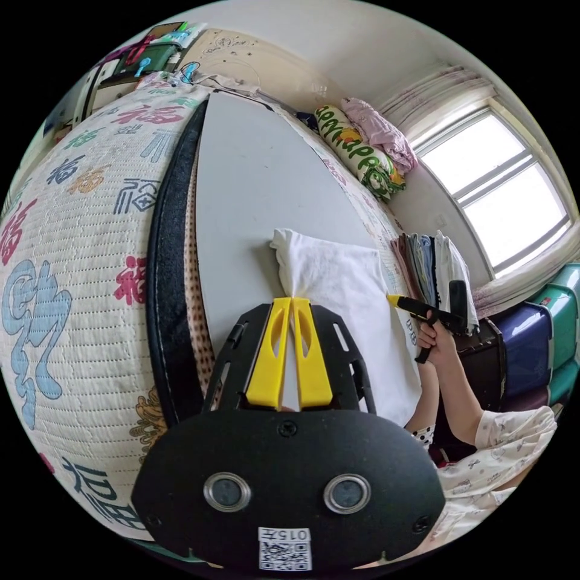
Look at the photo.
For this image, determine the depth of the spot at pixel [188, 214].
~7.4 in
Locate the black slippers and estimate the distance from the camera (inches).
not in the image
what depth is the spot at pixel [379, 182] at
~47.9 in
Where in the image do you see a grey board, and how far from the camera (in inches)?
[254, 175], 11.6 in
